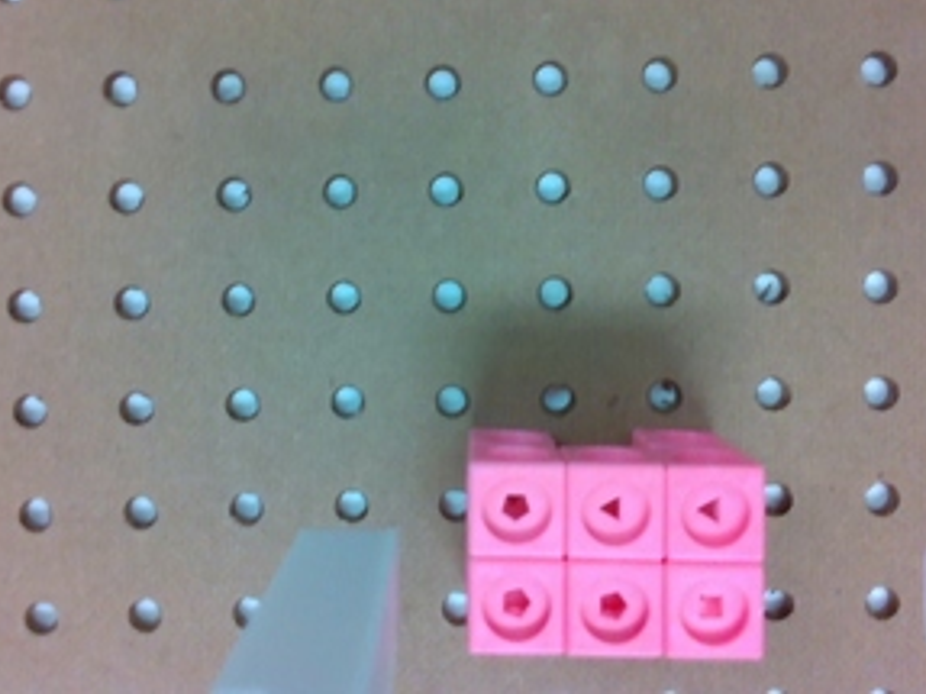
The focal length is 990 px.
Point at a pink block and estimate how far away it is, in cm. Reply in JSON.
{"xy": [514, 614], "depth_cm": 19.7}
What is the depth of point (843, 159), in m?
0.23
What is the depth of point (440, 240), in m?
0.23
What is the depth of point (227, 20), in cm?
22.9
